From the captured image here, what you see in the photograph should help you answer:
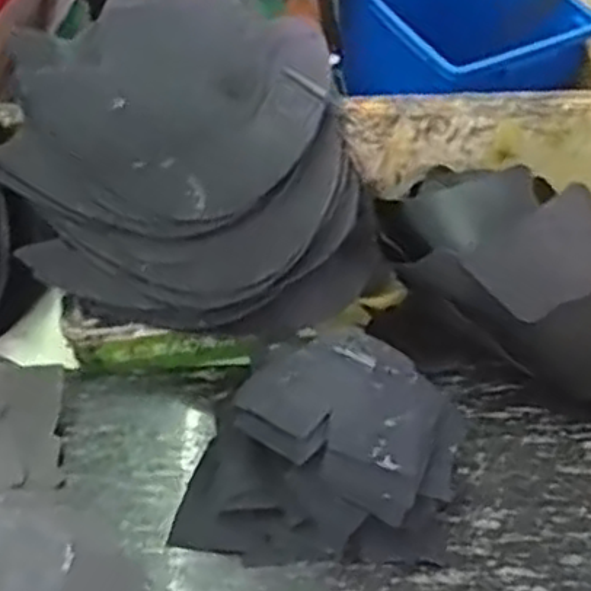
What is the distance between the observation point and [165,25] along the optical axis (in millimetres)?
557

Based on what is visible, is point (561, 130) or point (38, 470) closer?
point (38, 470)

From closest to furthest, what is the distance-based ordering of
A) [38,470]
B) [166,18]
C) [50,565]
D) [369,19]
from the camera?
1. [50,565]
2. [38,470]
3. [166,18]
4. [369,19]

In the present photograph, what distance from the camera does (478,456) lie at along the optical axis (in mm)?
490

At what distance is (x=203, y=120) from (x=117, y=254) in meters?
0.090

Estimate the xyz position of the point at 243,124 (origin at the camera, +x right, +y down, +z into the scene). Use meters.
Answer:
(-0.028, -0.095, 0.527)

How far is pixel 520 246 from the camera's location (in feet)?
1.629

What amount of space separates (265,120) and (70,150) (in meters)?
0.114

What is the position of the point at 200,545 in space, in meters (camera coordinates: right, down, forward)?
(-0.049, 0.130, 0.459)

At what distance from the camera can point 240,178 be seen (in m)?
0.516

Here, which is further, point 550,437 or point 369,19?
point 369,19

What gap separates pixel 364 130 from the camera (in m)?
0.582

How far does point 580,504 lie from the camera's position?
18.33 inches

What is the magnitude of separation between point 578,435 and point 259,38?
0.296m

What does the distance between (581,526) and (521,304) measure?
12.3 cm

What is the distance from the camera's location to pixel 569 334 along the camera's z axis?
0.484 meters

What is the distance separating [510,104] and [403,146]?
7.1 centimetres

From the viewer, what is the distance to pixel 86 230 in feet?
1.755

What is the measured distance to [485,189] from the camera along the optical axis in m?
0.514

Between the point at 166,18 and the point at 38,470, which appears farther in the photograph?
the point at 166,18

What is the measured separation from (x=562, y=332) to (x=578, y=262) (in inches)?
1.67

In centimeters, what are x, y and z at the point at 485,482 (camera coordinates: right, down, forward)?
(10.4, 10.2, 47.8)

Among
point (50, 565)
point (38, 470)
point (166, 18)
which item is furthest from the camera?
point (166, 18)
